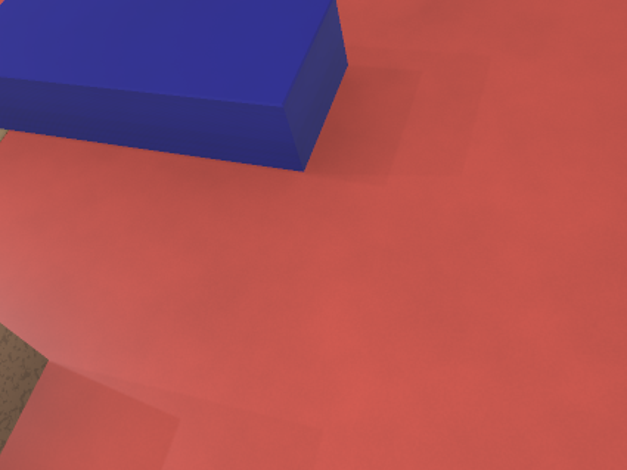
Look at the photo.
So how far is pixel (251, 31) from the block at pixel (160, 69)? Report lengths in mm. Around 39 mm.
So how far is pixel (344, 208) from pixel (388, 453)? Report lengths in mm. Around 90 mm.
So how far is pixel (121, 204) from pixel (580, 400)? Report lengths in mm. Around 183 mm.
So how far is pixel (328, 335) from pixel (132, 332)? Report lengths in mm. Around 71 mm.
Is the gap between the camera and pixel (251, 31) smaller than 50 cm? Yes.
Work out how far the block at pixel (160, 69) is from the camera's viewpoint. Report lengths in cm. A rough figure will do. Around 25 cm.
